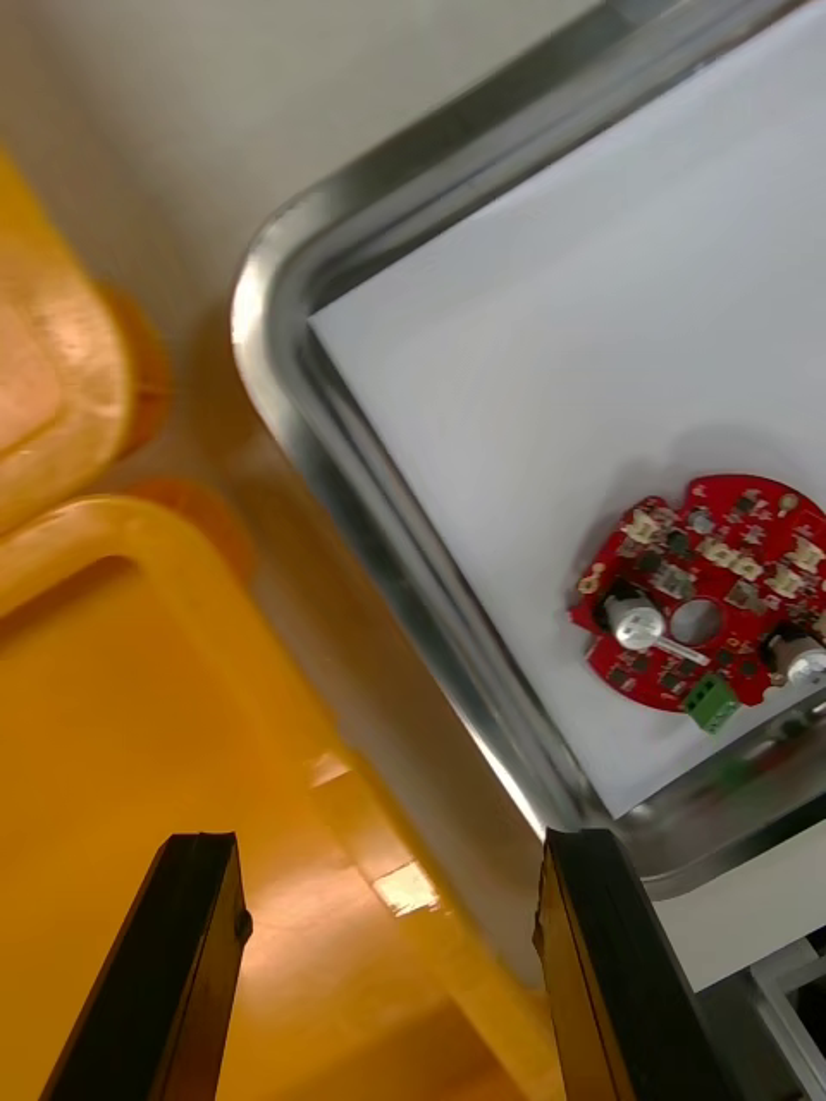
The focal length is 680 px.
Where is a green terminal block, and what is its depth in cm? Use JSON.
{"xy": [713, 701], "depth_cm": 23.3}
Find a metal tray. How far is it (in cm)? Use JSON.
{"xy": [331, 238], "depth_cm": 17.7}
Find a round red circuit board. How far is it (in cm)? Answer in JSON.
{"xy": [758, 556], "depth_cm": 22.3}
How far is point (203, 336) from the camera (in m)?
0.204
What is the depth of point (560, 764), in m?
0.243
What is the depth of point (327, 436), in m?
0.199
